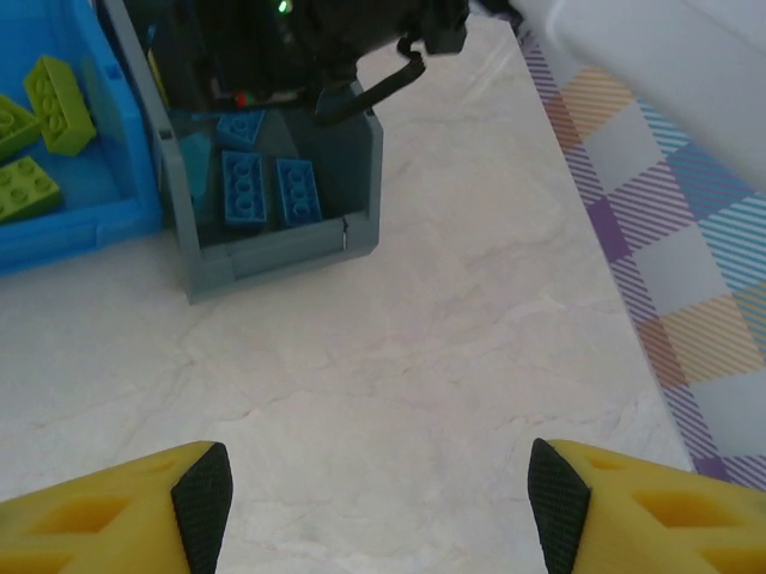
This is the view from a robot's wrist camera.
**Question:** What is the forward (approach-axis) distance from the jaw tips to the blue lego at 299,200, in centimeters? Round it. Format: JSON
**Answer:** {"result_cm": 32}

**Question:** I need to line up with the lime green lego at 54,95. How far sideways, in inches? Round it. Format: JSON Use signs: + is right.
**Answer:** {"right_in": -9}

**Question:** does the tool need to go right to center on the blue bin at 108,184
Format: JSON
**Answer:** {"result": false}

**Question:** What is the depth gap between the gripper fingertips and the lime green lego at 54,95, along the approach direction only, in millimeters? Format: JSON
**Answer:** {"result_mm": 300}

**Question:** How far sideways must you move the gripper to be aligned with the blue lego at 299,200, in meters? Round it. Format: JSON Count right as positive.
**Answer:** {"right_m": -0.06}

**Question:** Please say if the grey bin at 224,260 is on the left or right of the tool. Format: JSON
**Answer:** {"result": "left"}

